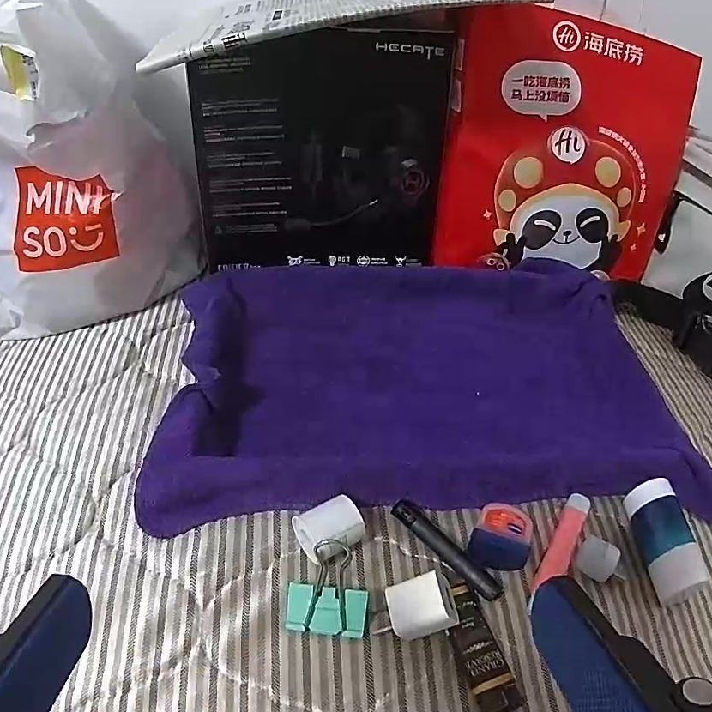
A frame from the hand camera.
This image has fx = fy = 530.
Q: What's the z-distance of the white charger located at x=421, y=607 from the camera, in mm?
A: Somewhere near 241 mm.
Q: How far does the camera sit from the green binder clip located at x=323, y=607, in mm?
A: Its depth is about 260 mm.
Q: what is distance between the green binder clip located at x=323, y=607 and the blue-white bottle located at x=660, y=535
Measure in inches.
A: That's roughly 8.0 in.
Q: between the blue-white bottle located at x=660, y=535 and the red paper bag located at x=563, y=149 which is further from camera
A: It's the red paper bag.
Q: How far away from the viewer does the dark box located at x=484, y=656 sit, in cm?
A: 23.9 cm.
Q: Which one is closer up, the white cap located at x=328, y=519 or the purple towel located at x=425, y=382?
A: The white cap.
